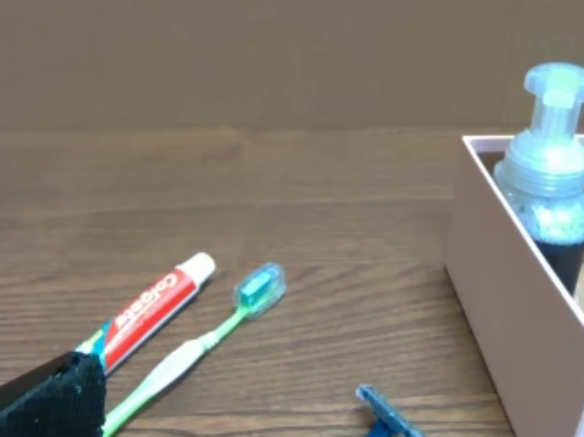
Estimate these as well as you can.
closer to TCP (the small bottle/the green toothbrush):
The small bottle
